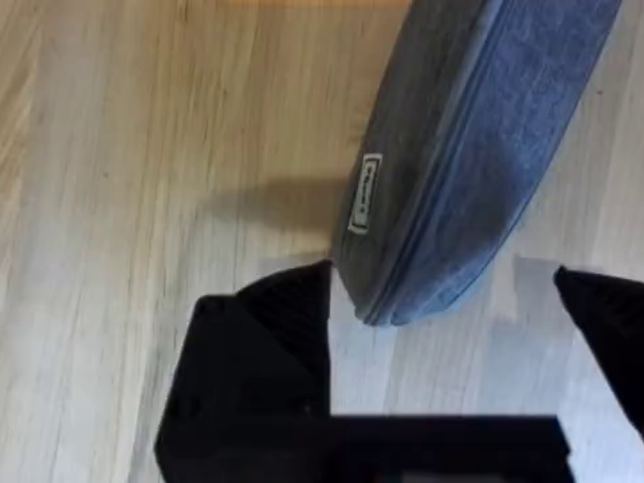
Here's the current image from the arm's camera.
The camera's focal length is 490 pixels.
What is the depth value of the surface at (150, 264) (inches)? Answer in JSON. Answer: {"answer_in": 11.2}
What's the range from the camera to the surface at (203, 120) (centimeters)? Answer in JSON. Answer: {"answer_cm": 27.6}
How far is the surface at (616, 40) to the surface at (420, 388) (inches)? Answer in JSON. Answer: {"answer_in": 8.2}
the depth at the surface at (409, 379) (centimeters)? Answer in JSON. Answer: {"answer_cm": 27.0}
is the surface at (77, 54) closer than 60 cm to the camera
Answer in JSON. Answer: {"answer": true}
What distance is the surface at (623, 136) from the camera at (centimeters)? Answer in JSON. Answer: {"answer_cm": 25.0}
